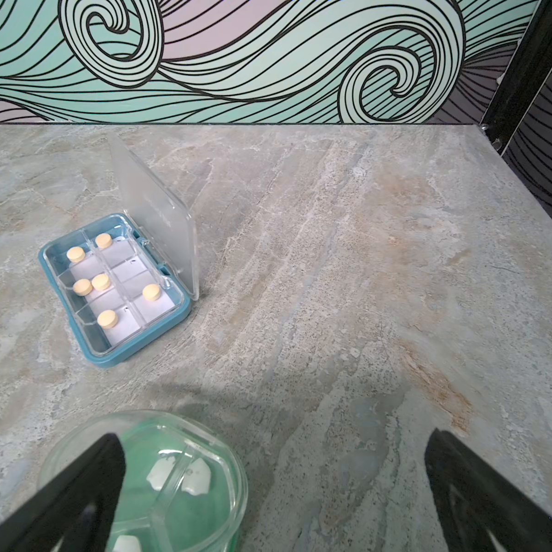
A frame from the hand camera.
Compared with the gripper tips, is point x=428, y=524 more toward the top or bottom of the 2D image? Point x=428, y=524 is closer to the bottom edge than the gripper tips.
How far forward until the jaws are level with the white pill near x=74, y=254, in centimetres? The white pill near x=74, y=254 is 15.2 cm ahead.
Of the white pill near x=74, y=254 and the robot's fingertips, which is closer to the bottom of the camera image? The robot's fingertips are nearer the bottom of the camera image than the white pill near x=74, y=254.
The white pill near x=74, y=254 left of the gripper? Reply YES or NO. YES
